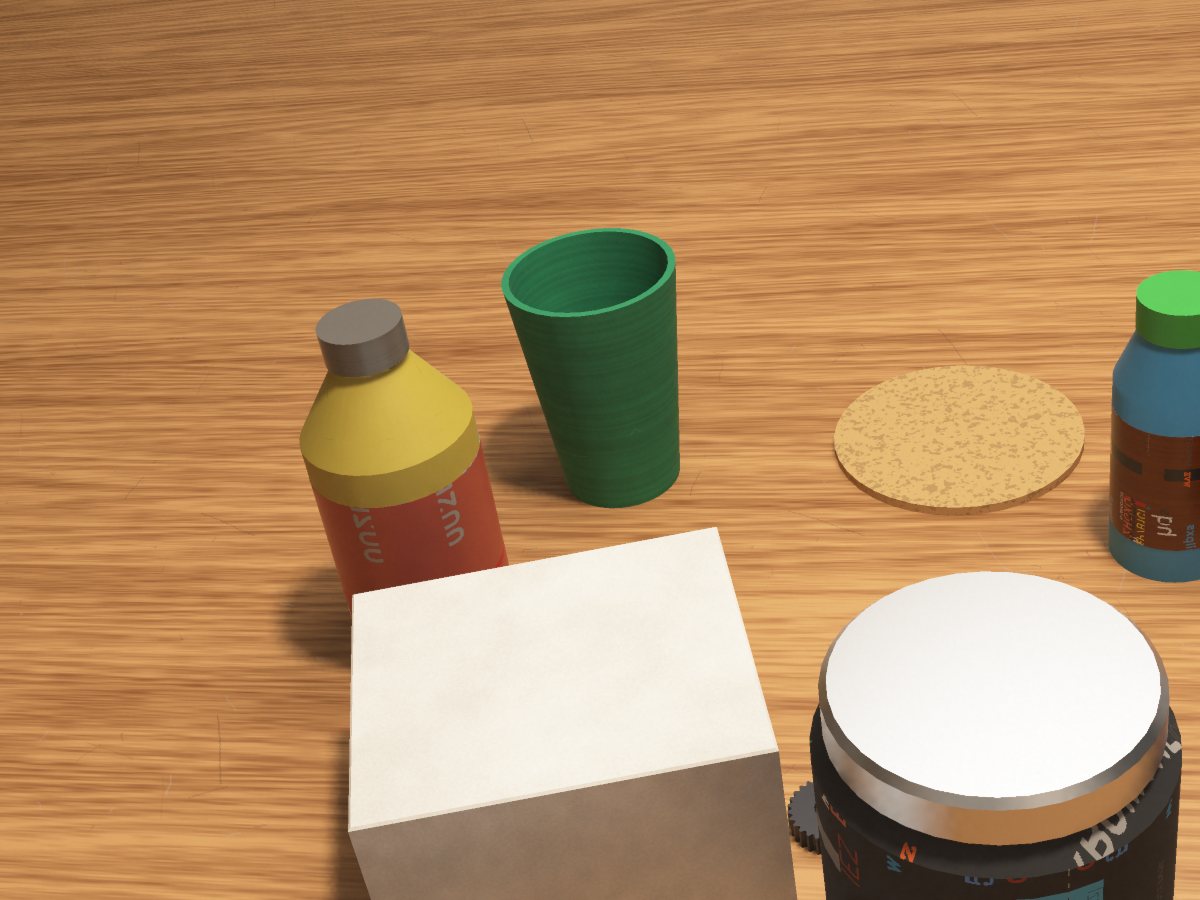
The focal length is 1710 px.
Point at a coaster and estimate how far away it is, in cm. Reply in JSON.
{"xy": [959, 440], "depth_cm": 70.8}
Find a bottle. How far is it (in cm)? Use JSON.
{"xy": [395, 459], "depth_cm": 58.5}
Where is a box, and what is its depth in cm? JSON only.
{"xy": [566, 734], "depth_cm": 50.4}
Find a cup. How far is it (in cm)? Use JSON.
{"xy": [603, 358], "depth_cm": 66.0}
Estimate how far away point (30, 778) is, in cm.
63.0
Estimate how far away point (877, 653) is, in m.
0.41
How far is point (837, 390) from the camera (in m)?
0.76
